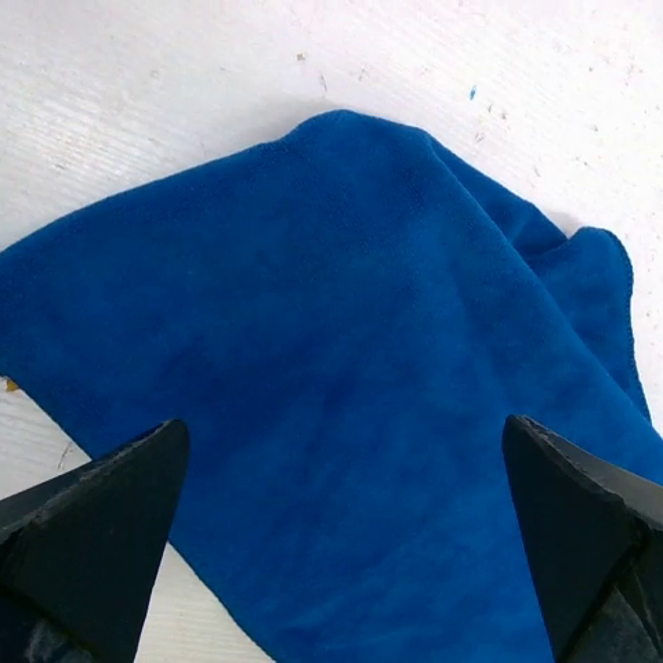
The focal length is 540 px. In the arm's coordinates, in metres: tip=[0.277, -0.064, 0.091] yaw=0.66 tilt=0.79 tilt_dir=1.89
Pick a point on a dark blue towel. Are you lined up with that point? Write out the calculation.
Dark blue towel: pixel (329, 296)
Where the gripper would land, going straight down: (292, 376)
Gap right in the picture ≈ 0.015 m
Gap up in the picture ≈ 0.033 m
Picture right, in the arm's axes = (cos(yaw), sin(yaw)) = (cos(0.66), sin(0.66)) = (0.790, 0.613)
Picture up, in the arm's axes = (-sin(yaw), cos(yaw)) = (-0.613, 0.790)
Move = gap right × picture right + gap up × picture up = 0.015 × (0.790, 0.613) + 0.033 × (-0.613, 0.790) = (-0.008, 0.035) m
Target = tip + move = (0.277, -0.064) + (-0.008, 0.035) = (0.269, -0.029) m
Length of the move = √((-0.008)² + 0.035²) = 0.036 m
Lined up (within 0.02 m)? 0.036 ≥ 0.02, so no
